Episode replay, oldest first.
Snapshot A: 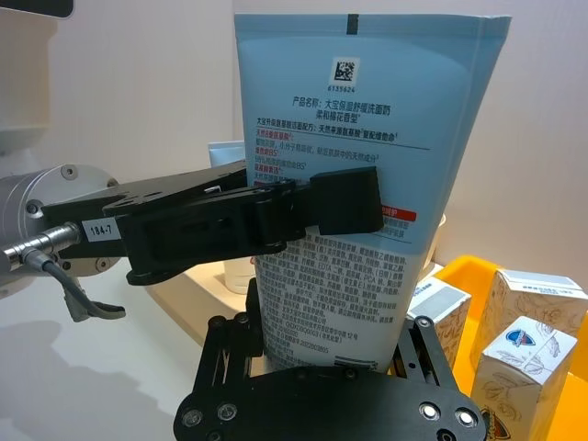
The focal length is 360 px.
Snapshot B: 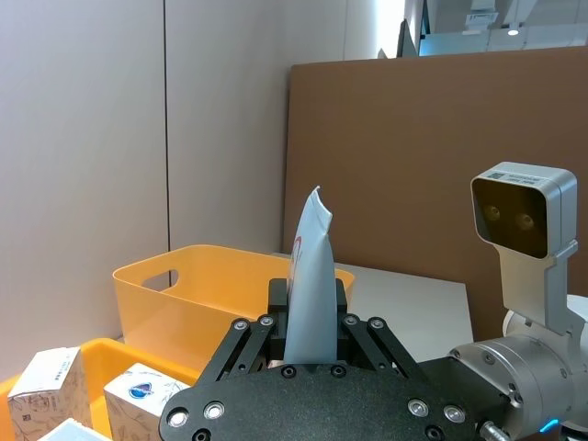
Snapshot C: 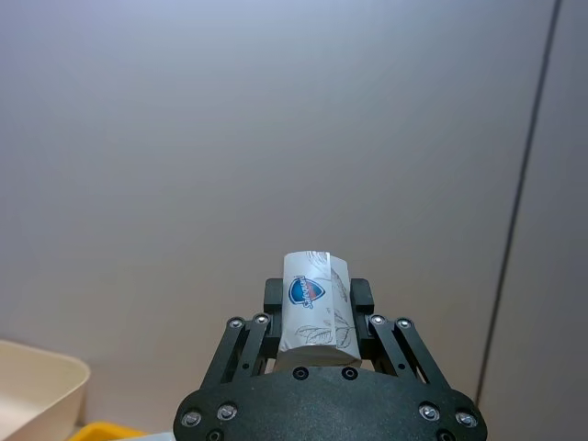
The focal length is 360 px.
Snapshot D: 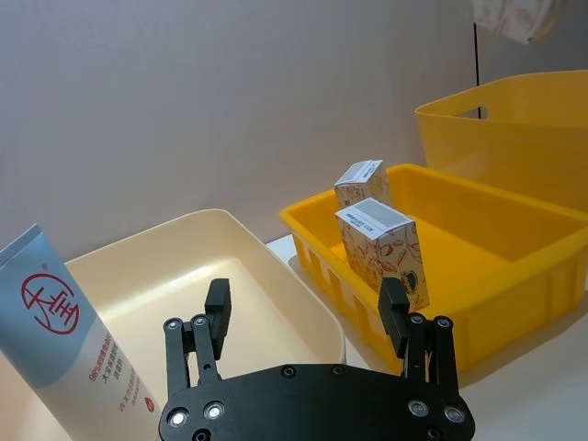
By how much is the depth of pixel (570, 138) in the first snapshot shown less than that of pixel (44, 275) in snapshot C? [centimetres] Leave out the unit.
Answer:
10.6
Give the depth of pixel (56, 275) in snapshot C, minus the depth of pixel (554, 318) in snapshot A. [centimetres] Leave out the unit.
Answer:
18.5
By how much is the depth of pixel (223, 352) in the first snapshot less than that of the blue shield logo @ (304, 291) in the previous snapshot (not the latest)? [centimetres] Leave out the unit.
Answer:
2.1
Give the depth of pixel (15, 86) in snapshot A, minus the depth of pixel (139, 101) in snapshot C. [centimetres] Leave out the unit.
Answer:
-28.1
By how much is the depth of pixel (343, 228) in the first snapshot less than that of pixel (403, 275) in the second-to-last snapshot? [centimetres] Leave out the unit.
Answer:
30.3
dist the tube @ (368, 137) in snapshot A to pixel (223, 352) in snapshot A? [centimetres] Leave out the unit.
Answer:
9.7
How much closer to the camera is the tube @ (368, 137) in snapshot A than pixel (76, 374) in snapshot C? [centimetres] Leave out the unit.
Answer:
36.1
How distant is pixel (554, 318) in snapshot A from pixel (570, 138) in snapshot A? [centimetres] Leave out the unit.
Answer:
19.8
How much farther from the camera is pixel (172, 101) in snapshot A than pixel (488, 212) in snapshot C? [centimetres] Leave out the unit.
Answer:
29.2
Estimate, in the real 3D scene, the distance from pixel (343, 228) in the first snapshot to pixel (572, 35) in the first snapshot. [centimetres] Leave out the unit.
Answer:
39.9
